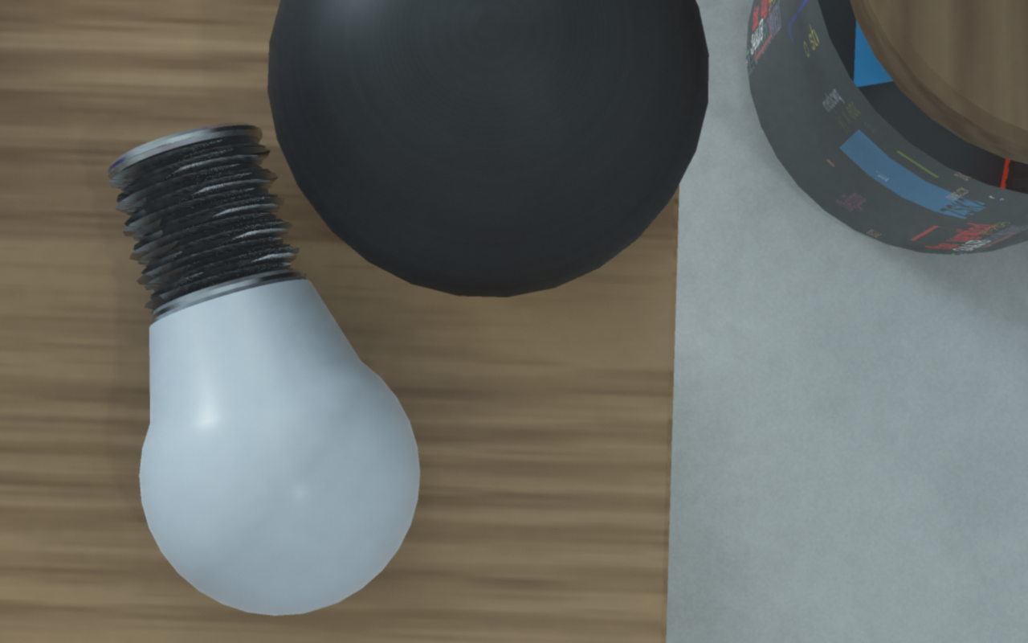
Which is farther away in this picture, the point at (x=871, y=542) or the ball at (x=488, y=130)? the point at (x=871, y=542)
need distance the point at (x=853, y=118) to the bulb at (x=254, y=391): 12.0 cm
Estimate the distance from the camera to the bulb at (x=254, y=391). 28.5 cm
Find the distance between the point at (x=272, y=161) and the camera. 32.7 cm
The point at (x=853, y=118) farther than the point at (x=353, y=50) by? 7.1 cm
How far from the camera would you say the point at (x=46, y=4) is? 32.9 cm
